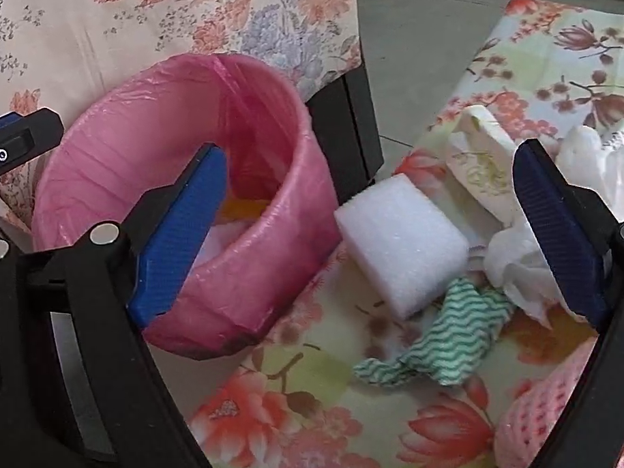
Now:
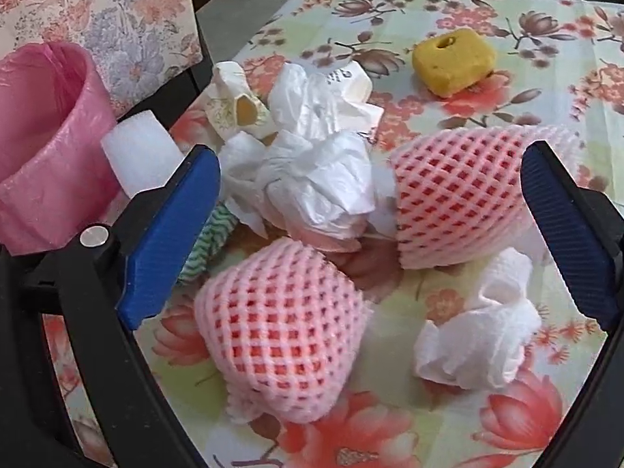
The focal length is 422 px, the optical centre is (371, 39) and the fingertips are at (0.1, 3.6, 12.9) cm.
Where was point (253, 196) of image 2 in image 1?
[543, 285]
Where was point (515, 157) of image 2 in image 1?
out of view
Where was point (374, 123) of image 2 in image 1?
out of view
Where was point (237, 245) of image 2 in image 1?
[507, 334]
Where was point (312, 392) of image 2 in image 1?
out of view
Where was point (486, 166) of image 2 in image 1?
out of view
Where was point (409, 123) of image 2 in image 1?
out of view
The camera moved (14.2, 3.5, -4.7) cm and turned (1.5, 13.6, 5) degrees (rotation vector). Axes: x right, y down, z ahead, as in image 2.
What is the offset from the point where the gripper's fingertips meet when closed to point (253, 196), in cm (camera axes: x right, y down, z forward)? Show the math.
Same point in image 1: (543, 285)
Lens distortion: too large to triangulate
Depth by eye ≈ 25.9 cm
Right of the camera ≈ -7.9 cm
Down from the camera ≈ 10.5 cm
Offset = (right, down, depth) - fingertips = (-7.9, 10.5, 25.9) - (0.1, 3.6, 12.9) = (-8.0, 6.9, 13.0) cm
Would closing now pinch that exact spot? no
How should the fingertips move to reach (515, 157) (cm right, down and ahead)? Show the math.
Same point in image 1: out of view, so can't triangulate
Depth by eye ≈ 21.8 cm
Right of the camera ≈ 8.0 cm
Down from the camera ≈ 6.6 cm
Offset = (right, down, depth) - fingertips = (8.0, 6.6, 21.8) - (0.1, 3.6, 12.9) = (7.9, 3.0, 8.9) cm
Would closing now pinch that exact spot? no
